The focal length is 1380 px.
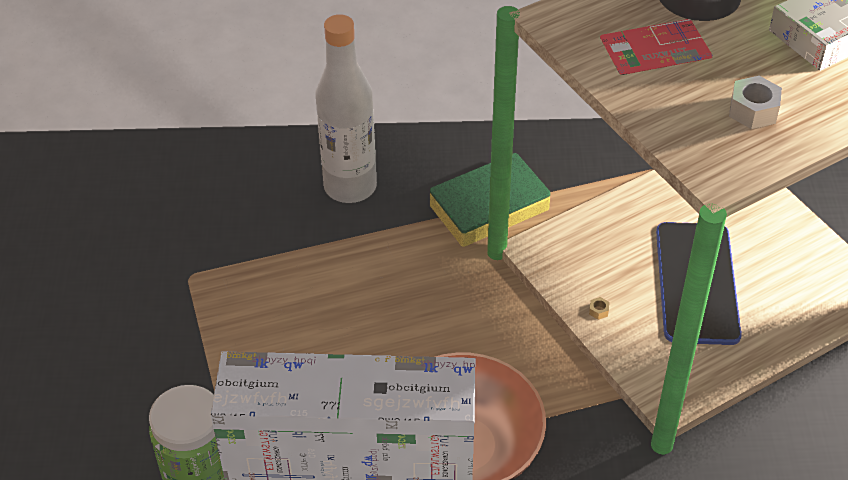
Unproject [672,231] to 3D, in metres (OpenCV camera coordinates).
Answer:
(0.265, -0.009, 1.470)

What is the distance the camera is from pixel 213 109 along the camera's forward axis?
2691 millimetres

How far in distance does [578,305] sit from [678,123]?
325 millimetres

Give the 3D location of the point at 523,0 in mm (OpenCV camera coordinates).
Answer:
(210, -505, 2904)

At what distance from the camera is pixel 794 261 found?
1452 mm

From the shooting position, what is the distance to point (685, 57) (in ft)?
3.912

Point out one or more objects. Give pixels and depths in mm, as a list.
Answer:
- bottle (345, 117): 1435 mm
- sponge (472, 203): 1492 mm

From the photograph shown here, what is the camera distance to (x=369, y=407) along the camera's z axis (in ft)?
3.349

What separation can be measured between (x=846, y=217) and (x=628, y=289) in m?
0.276

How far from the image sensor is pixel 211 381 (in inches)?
54.09

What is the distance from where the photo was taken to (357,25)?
2.855 meters

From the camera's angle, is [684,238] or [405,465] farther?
[684,238]

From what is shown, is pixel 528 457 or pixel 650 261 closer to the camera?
pixel 528 457

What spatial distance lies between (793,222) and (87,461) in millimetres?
777

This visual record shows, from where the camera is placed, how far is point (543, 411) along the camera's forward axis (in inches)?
50.77

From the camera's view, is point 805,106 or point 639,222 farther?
point 639,222

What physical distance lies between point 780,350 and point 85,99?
1728mm

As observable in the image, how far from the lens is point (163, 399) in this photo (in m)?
1.181
